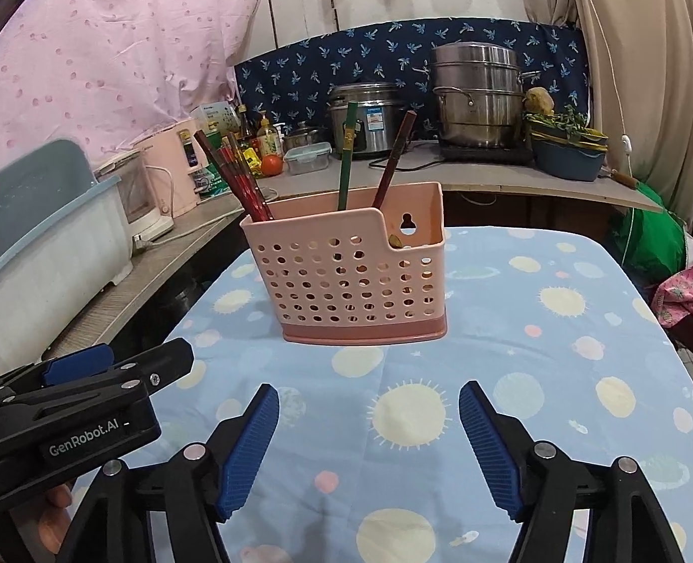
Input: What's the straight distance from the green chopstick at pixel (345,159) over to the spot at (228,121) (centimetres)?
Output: roughly 121.0 cm
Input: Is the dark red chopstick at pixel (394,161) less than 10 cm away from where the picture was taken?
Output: no
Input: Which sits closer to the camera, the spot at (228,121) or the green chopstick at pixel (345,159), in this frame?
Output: the green chopstick at pixel (345,159)
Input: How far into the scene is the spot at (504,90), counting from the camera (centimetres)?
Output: roughly 65.7 cm
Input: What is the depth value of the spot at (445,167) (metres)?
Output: roughly 0.775 m
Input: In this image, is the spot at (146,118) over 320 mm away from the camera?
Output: yes
